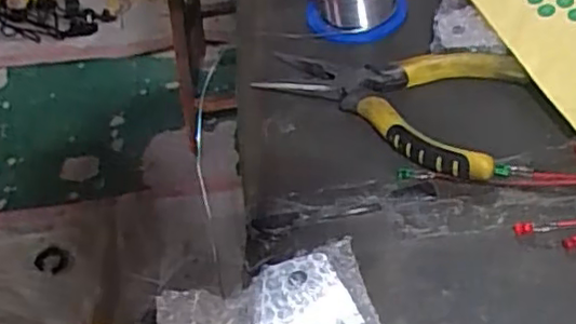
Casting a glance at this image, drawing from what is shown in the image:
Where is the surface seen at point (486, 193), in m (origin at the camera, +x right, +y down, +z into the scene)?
(0.100, 0.016, 0.327)

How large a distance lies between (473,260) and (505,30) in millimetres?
153

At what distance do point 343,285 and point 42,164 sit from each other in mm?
1561

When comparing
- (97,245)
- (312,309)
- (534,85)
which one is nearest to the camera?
(312,309)

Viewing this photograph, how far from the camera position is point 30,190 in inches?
65.64

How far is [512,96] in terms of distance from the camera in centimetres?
37.4

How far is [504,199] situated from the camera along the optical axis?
1.058ft

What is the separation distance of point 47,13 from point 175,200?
1.066 metres

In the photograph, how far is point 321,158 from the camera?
36.9 centimetres

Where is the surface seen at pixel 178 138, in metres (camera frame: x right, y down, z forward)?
(-0.251, -0.053, 1.630)

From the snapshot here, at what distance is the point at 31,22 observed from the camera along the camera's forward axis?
2120mm

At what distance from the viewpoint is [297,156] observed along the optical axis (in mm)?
375

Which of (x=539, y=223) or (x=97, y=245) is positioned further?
(x=97, y=245)

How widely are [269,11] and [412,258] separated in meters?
0.228

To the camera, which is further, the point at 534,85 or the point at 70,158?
the point at 70,158

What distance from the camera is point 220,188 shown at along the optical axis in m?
1.480

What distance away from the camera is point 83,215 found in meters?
1.500

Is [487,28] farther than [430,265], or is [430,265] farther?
[487,28]

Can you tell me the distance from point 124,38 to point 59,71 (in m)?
0.225

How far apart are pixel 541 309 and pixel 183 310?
0.499 feet

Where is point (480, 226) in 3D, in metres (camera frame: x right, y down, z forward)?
(0.093, 0.031, 0.315)

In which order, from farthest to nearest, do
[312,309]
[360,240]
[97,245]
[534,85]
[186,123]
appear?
[186,123] > [97,245] > [534,85] > [360,240] > [312,309]

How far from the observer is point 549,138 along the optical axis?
13.73 inches
